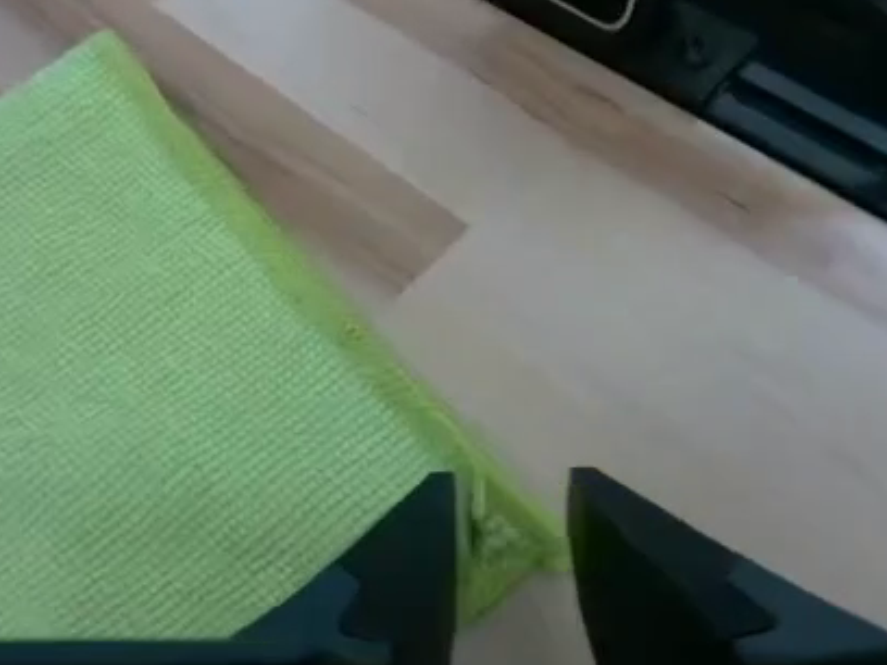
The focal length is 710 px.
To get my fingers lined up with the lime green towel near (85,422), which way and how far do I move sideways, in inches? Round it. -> For the lime green towel near (85,422): 3 inches to the left.
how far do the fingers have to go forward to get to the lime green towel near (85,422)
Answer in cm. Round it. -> 2 centimeters.
